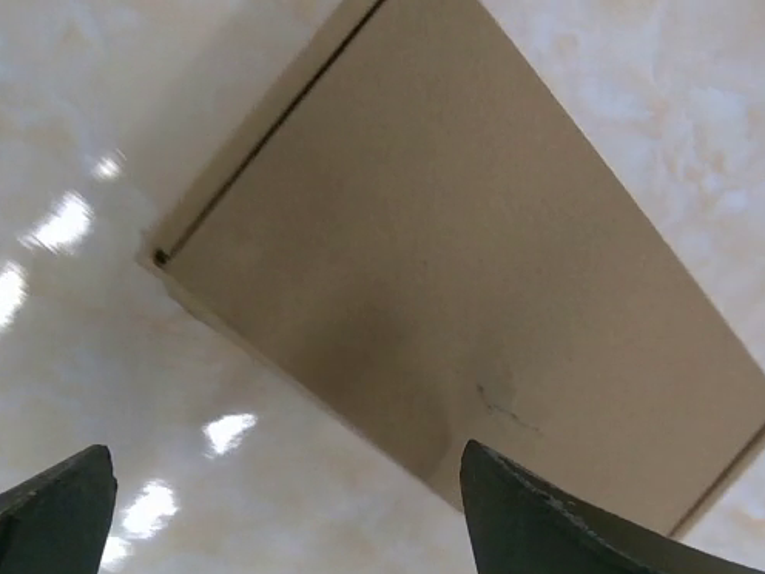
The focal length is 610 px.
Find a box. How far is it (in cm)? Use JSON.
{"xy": [407, 232], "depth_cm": 14.1}
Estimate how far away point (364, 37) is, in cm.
12.7
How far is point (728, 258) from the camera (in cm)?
23.2
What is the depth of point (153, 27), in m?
0.163
